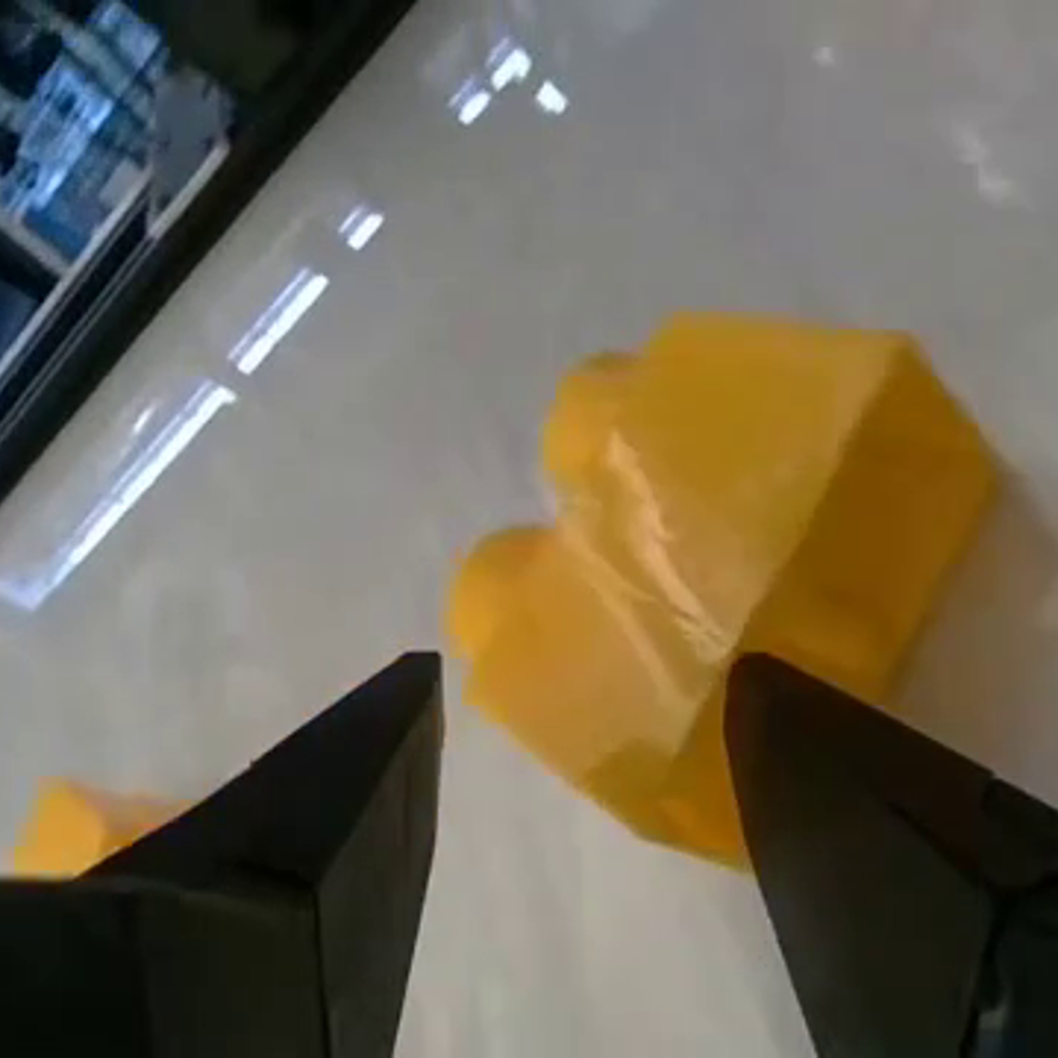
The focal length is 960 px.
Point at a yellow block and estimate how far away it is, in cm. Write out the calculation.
Position in the image: (756, 559)
Edge pixels: (584, 791), (841, 331)
Apparent size = √((841 - 584)² + (791 - 331)²) = 527 px
True size ≈ 6.3 cm
Depth = focal length × true size / apparent size = 960 × 6.3 / 527 = 11.5 cm
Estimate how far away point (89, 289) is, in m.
0.438
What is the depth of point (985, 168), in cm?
14.5
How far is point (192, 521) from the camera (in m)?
0.294
